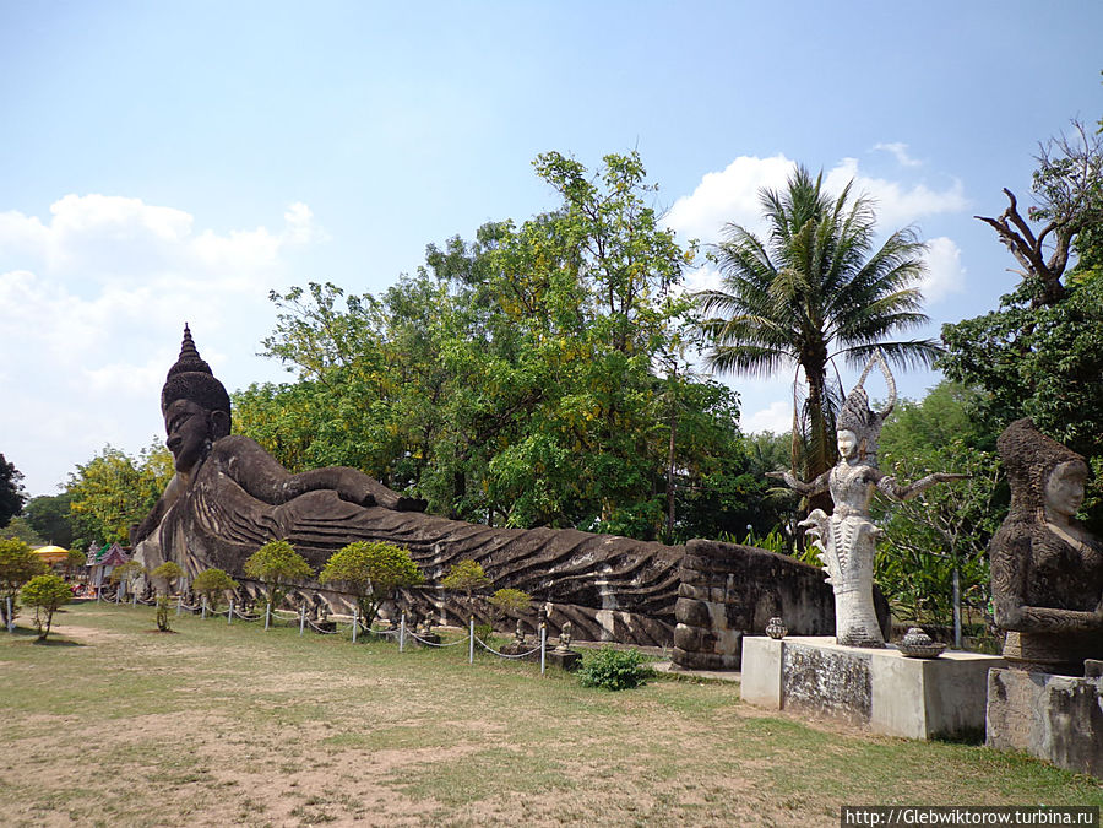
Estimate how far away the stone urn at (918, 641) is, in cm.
606.6
